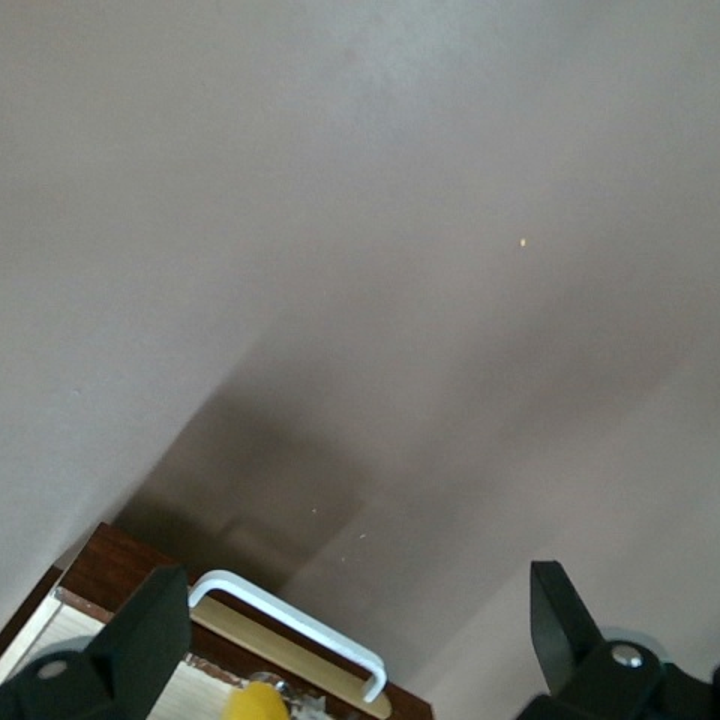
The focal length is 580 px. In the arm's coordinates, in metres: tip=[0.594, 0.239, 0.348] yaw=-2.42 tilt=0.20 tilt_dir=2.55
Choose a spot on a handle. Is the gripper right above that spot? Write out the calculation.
Handle: at (293, 621)
Spot straight below the gripper: (360, 306)
Error right in the picture ~ -0.057 m
Error up in the picture ~ -0.202 m
Picture right, in the arm's axes = (cos(yaw), sin(yaw)) = (cos(-2.42), sin(-2.42)) = (-0.751, -0.661)
Picture up, in the arm's axes = (-sin(yaw), cos(yaw)) = (0.661, -0.751)
Move = error right * picture right + error up * picture up = -0.057 * (-0.751, -0.661) + (-0.202) * (0.661, -0.751) = (-0.091, 0.189) m
New position = tip + move = (0.594, 0.239) + (-0.091, 0.189) = (0.503, 0.428) m
Length of the move = sqrt((-0.091)**2 + 0.189**2) = 0.210 m
Lined up (within 0.02 m)? 0.210 >= 0.02, so no
